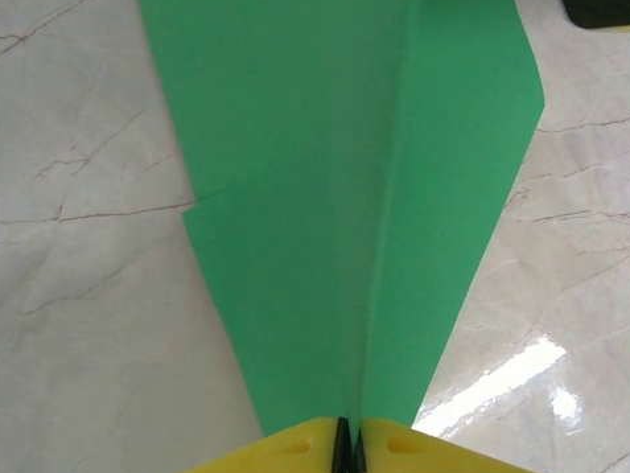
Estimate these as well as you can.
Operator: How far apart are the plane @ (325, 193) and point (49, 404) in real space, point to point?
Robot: 3.0in
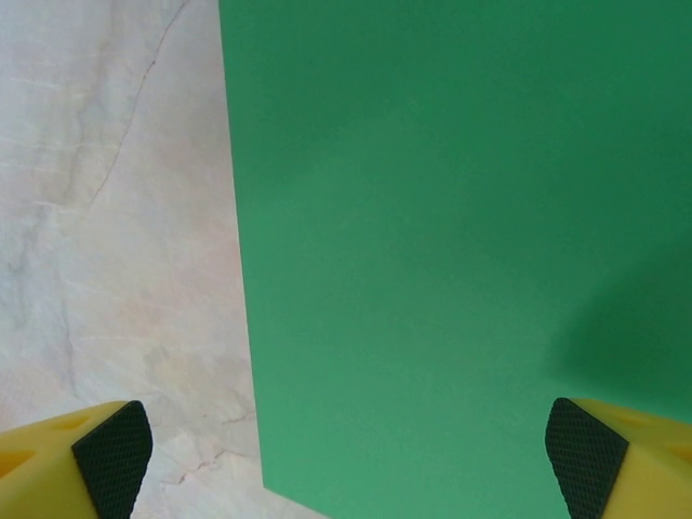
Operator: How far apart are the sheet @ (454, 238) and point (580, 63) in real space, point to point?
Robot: 1.6in
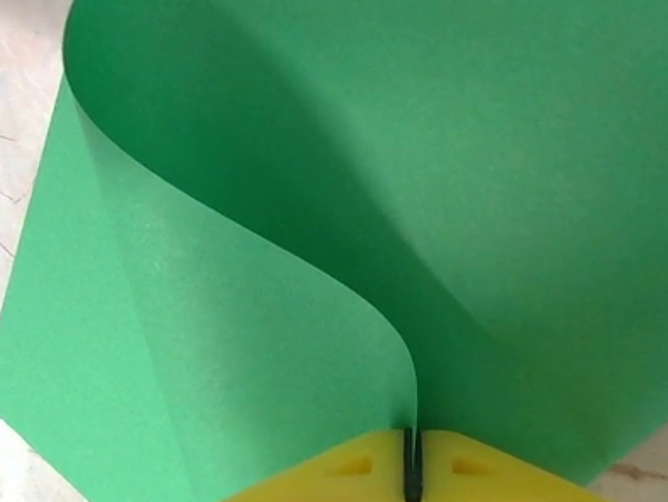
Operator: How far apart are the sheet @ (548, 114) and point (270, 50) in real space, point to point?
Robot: 1.4in
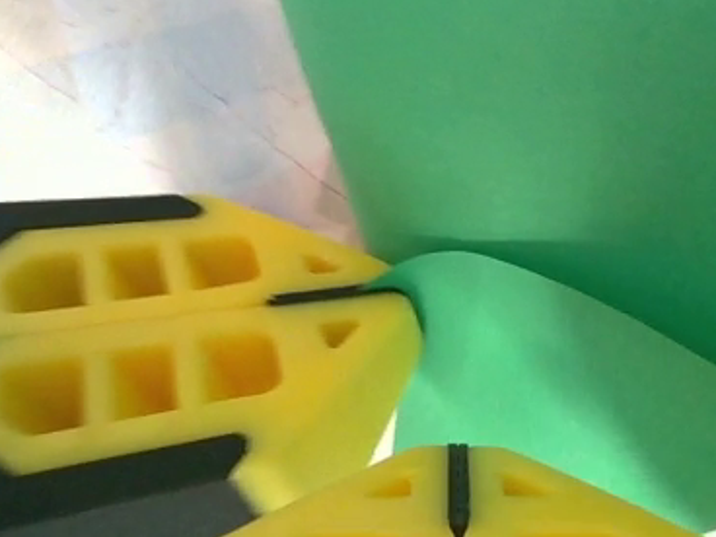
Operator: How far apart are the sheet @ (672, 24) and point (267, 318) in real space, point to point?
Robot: 2.7in
